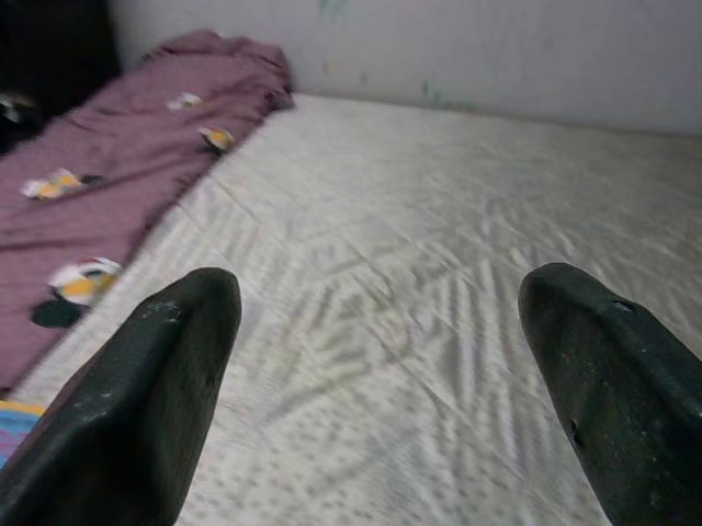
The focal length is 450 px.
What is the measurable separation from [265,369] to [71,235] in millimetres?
389

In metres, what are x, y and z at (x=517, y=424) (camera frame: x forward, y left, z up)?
(0.477, -0.176, -0.175)

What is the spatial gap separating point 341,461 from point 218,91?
39.28 inches

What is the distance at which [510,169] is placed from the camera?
3.205ft

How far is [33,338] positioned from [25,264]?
14.8 cm

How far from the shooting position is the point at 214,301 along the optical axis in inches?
3.41

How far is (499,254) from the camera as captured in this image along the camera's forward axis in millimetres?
721

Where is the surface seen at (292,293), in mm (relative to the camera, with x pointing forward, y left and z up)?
(623, 85, -43)

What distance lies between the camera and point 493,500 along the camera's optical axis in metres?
0.413

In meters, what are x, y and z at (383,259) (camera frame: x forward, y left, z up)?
(0.696, -0.046, 0.005)

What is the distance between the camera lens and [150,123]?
3.278 feet

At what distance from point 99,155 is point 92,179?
85 millimetres

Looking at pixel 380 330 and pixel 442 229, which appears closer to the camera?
pixel 380 330

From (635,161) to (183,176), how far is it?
1012mm

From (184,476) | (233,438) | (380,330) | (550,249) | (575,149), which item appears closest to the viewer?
(184,476)

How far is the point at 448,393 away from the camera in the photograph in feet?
1.650

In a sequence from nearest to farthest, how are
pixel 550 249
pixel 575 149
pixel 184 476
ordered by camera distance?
pixel 184 476, pixel 550 249, pixel 575 149

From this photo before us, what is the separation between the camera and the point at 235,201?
2.673ft

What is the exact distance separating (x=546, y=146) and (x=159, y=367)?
118.4 centimetres

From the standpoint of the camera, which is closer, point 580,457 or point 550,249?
point 580,457

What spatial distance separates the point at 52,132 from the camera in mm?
966

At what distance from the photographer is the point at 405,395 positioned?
500 millimetres

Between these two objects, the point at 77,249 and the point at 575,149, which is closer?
the point at 77,249
